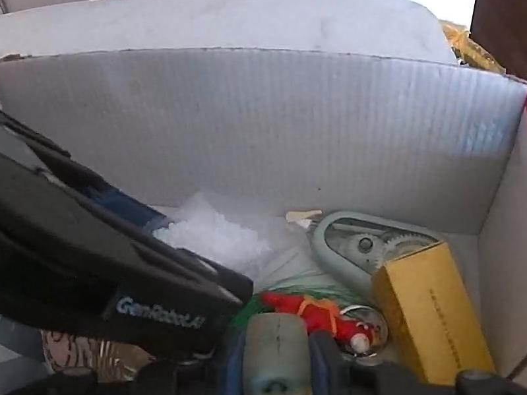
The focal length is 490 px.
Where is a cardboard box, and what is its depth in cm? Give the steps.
Location: (419, 291)
Edges: (393, 336), (471, 304)
Apparent span = √((471 − 393)² + (336 − 304)²) = 84 px
Physical span ≈ 3.7 cm
Depth = focal length × physical span ÷ apparent span = 490 × 3.7 ÷ 84 = 21.6 cm
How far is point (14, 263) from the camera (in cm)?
8.2
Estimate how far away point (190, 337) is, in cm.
12.4
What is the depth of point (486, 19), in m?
1.797
